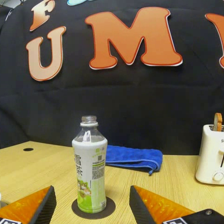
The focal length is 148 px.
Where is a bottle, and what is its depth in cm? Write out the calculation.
Pixel: (89, 165)
Endpoints: (75, 164), (105, 164)
Size in the image = 105 - 75 = 30 px
Actual size ≈ 4.6 cm
Distance = focal length * actual size / size in the image = 148 * 4.6 / 30 = 22.7 cm
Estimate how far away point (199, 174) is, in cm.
29.2
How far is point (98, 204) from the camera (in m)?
0.236
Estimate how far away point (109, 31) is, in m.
0.473
